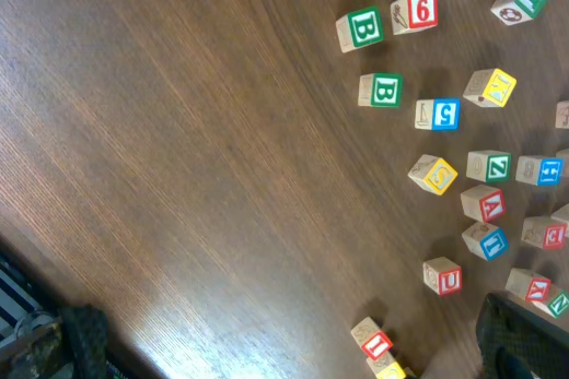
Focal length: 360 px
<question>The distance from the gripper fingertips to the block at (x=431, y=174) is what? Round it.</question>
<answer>32 centimetres.</answer>
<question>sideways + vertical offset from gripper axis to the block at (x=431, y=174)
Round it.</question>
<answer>16 centimetres to the right, 7 centimetres down.</answer>
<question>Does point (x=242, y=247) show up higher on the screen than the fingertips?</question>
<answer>Yes.</answer>
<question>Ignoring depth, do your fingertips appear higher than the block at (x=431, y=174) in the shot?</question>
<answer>No.</answer>
